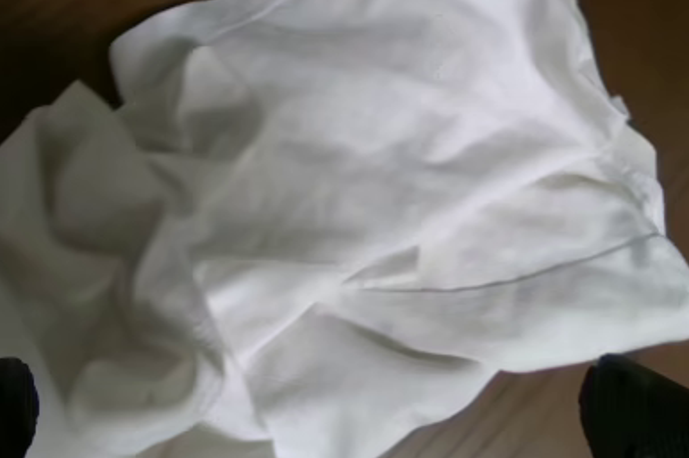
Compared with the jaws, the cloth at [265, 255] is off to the left.
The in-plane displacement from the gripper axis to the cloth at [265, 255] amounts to 1.6cm left and 4.0cm down.
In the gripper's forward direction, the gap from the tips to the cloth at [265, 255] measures 10.0cm.
